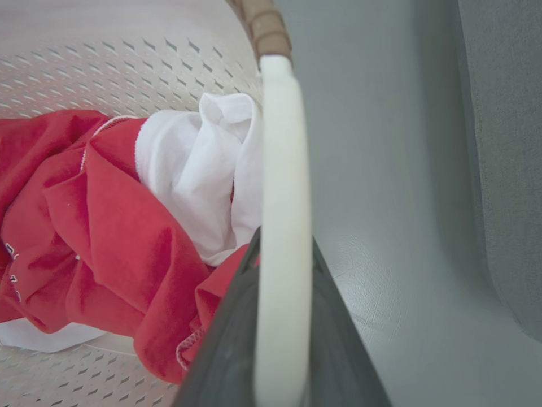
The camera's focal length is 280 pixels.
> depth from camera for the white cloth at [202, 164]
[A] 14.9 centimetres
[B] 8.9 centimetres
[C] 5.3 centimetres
[A] 14.9 centimetres
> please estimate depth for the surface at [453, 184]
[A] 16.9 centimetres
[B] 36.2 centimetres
[A] 16.9 centimetres
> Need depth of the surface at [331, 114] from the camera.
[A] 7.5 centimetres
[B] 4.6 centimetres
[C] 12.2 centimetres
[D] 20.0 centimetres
[D] 20.0 centimetres
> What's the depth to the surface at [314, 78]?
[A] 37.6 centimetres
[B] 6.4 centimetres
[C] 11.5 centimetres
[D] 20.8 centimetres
[D] 20.8 centimetres
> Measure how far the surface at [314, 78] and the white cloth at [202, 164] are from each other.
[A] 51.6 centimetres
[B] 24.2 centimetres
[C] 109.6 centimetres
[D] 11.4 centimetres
[D] 11.4 centimetres
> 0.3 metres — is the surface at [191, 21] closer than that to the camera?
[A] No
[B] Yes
[B] Yes
